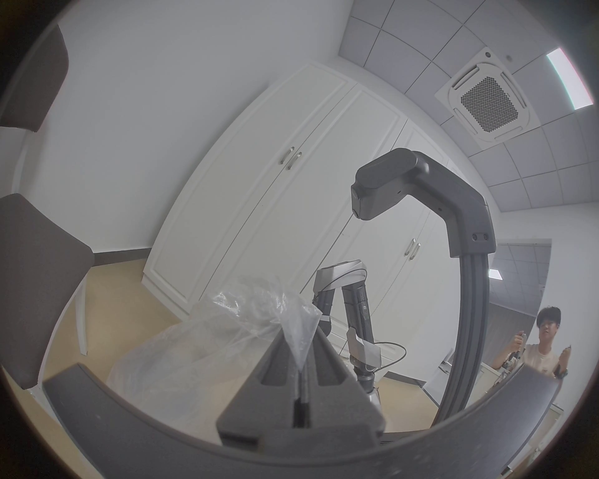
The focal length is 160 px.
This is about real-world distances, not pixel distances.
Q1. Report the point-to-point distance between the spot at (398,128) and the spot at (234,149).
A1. 945 mm

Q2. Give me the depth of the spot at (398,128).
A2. 745 mm

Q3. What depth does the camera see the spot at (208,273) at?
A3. 724 mm

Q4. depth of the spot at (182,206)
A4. 714 mm

